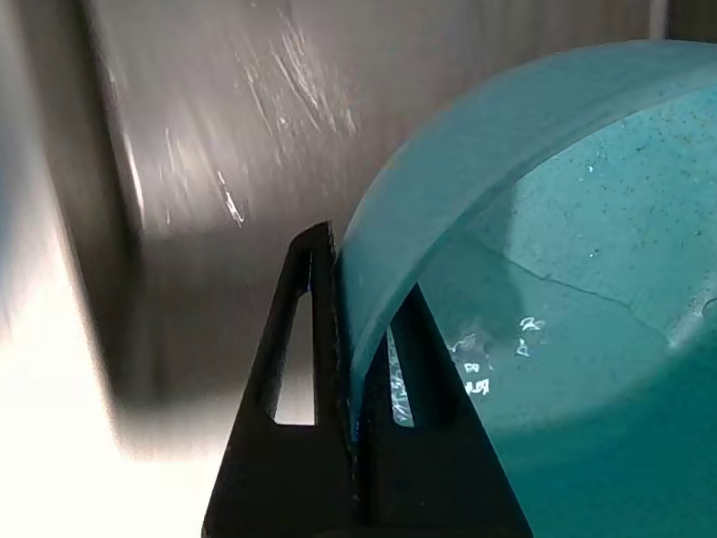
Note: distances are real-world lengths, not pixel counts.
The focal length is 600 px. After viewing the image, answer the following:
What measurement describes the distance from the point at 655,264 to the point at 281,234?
363 mm

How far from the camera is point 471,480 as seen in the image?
0.252 feet

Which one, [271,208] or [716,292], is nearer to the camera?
[716,292]

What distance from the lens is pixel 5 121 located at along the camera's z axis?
210mm

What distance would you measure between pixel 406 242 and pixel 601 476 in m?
0.099

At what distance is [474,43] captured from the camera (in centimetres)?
51.6

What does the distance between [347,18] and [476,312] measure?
37.6 cm

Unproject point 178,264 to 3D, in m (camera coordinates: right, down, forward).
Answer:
(-0.143, -0.003, 0.457)

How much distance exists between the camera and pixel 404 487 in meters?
0.075

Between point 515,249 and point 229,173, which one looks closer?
point 515,249

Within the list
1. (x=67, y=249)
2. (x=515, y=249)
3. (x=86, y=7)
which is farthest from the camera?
(x=86, y=7)

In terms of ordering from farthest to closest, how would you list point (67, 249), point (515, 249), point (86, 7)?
1. point (86, 7)
2. point (67, 249)
3. point (515, 249)

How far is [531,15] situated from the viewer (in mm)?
528

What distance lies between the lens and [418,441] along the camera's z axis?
0.082 metres

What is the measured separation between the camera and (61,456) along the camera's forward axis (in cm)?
24.7

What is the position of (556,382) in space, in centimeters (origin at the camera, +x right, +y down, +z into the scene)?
(5.1, 3.0, 16.4)

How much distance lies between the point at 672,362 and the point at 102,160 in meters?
0.372

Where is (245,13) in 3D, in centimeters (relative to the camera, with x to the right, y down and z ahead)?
(-8.5, -19.2, 43.7)

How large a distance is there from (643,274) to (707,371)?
29 millimetres

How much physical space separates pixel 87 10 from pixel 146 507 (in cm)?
33.0

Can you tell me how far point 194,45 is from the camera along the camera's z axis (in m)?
0.428

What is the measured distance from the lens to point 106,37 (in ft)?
1.318
